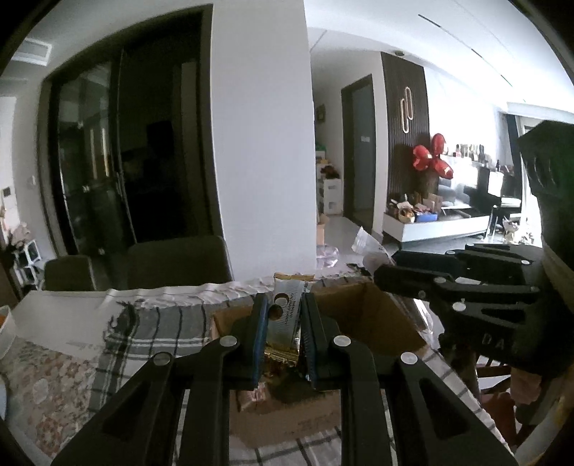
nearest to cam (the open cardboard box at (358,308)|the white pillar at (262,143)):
the open cardboard box
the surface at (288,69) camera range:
99 cm
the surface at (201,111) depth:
101 cm
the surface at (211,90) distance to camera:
97 cm
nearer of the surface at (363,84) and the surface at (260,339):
the surface at (260,339)
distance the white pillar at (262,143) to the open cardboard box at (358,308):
109 cm
